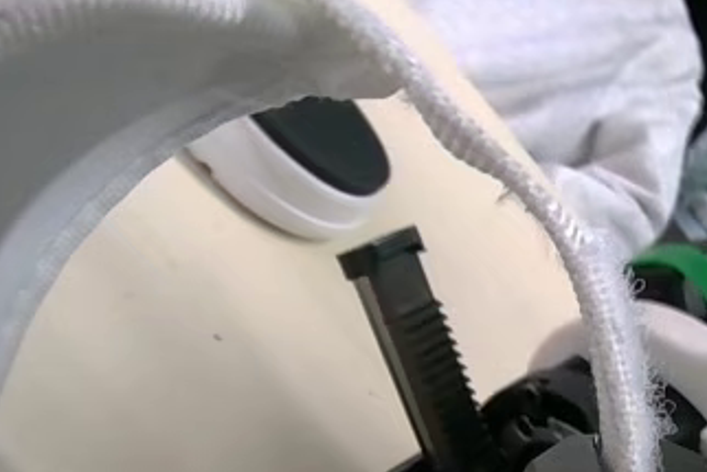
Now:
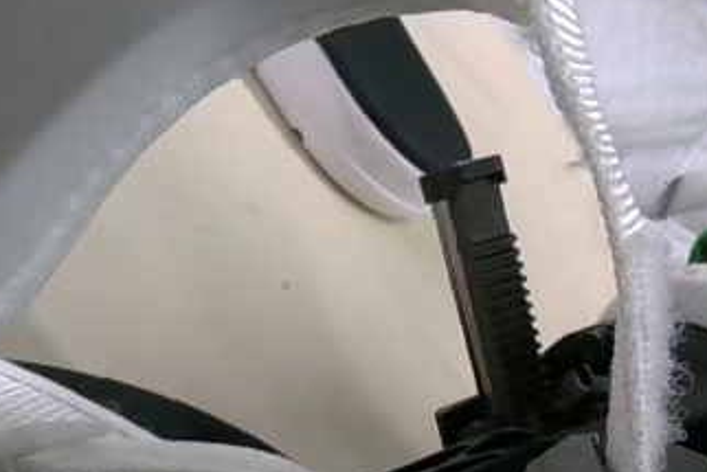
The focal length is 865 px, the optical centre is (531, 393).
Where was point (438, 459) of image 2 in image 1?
out of view
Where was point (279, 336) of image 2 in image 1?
[222, 395]
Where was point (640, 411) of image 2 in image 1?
moved
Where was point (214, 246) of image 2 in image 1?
[141, 314]
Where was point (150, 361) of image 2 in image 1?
[95, 454]
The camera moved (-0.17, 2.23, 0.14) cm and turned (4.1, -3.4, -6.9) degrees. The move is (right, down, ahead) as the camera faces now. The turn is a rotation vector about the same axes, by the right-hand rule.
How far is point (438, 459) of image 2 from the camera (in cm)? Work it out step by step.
In image 1: out of view, so can't triangulate
Depth by eye ≈ 15.3 cm
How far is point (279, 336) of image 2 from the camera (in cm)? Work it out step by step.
In image 1: (222, 395)
Lens distortion: small
With the camera's turn undone = (222, 395) rotated by (-4.1, 3.4, 6.9) degrees = (277, 423)
Shift in y = 423 - 336 = 87 px
Pixels from centre = 423 - 393 = 30 px
Depth = (focal length · move down - pixels from centre · move ahead) / shift = (865 · 2.23 - 30 · 0.14) / 87 = (1928.95 - 4.2) / 87 = 1924.75 / 87 = 22.1 cm
